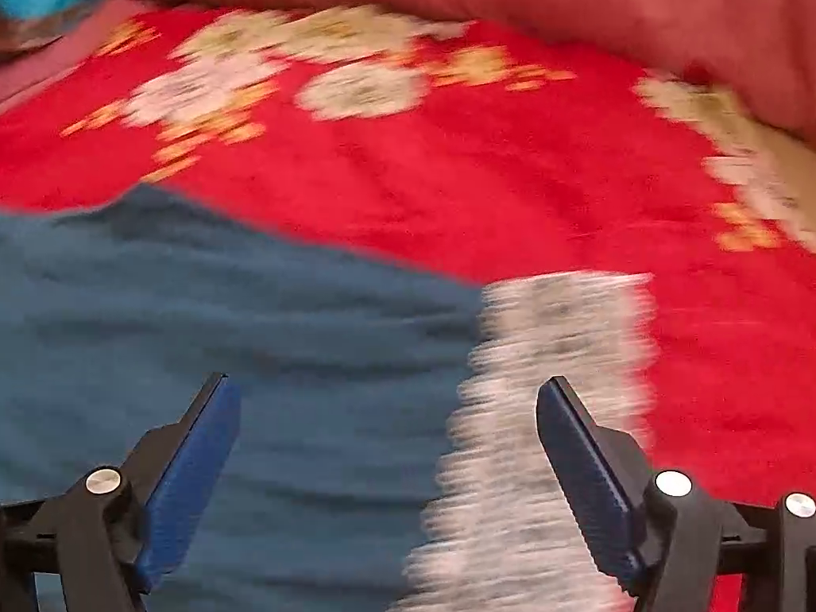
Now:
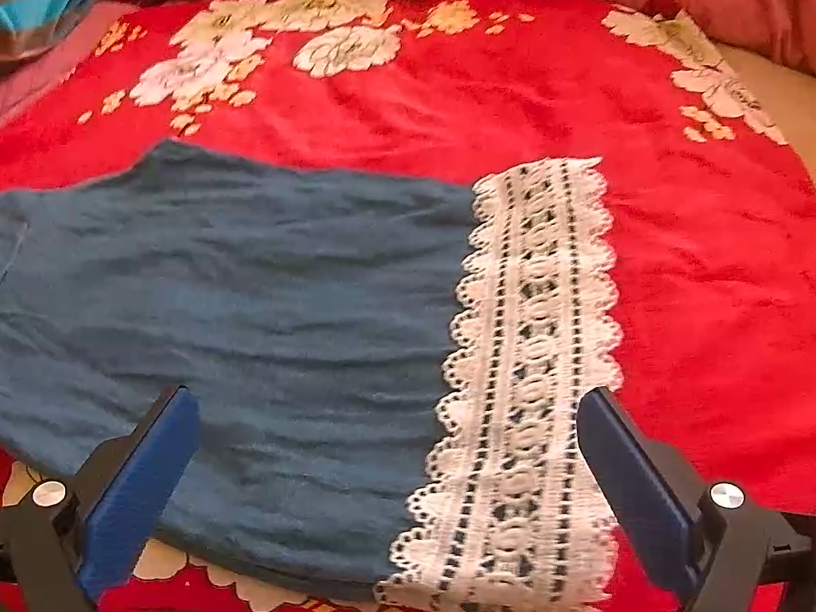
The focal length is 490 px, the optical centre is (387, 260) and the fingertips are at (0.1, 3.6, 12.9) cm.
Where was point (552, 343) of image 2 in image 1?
[553, 506]
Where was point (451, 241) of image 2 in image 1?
[451, 360]
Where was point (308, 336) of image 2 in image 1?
[281, 456]
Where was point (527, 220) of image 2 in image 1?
[541, 347]
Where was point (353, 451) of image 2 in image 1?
[319, 604]
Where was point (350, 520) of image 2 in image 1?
out of view
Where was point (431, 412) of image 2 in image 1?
[407, 568]
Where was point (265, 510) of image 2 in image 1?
out of view
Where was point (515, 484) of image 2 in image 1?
out of view
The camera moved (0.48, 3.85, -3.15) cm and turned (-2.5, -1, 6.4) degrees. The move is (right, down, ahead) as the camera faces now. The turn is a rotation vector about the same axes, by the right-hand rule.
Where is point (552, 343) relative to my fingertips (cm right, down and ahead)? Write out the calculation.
Same point in image 1: (553, 506)
Lens distortion: too large to triangulate
Estimated depth ≈ 17.7 cm
Right of the camera ≈ 6.3 cm
Down from the camera ≈ 3.2 cm
Offset = (right, down, depth) − fingertips = (6.3, 3.2, 17.7) − (0.1, 3.6, 12.9) = (6.2, -0.4, 4.8) cm
Between the fingers? no
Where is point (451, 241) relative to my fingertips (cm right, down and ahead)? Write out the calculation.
Same point in image 1: (451, 360)
Lens distortion: small
Corrected for the turn = (451, 360) rotated by (2.5, 1, -6.4) degrees = (469, 330)
Shift in y = 330 − 241 = 89 px
Pixels from centre = 330 − 260 = 70 px
Depth = (focal length × move down − pixels from centre × move ahead) ÷ shift = (490 × 3.85 − 70 × (-3.15)) ÷ 89 = (1886.5 − (-220.5)) ÷ 89 = 2107 ÷ 89 = 23.7 cm
Right of the camera = (x − centre x) × depth ÷ focal length = (451 − 387) × 23.7 ÷ 490 = 3.1 cm
Down from the camera = (y − centre y) × depth ÷ focal length = (241 − 260) × 23.7 ÷ 490 = -0.9 cm
Offset = (right, down, depth) − fingertips = (3.1, -0.9, 23.7) − (0.1, 3.6, 12.9) = (3.0, -4.5, 10.8) cm
Between the fingers? no
